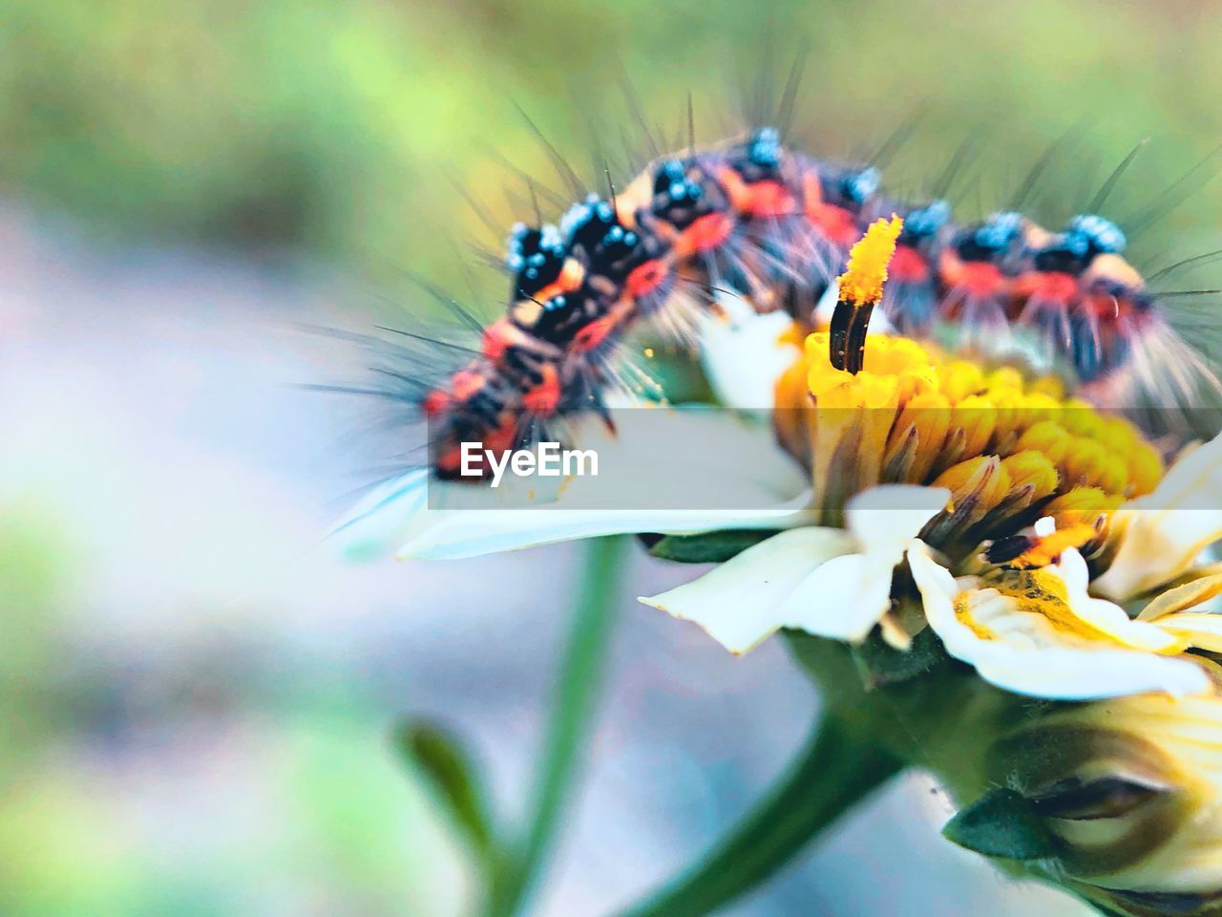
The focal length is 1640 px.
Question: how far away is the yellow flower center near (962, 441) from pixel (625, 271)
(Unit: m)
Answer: About 0.013 metres.

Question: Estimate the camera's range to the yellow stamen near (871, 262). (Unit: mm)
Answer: 42 millimetres or so.

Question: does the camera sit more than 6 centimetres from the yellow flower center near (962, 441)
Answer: No.

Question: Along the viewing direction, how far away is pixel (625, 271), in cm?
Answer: Roughly 5.2 centimetres from the viewpoint.

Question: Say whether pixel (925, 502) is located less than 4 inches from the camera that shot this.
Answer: Yes.

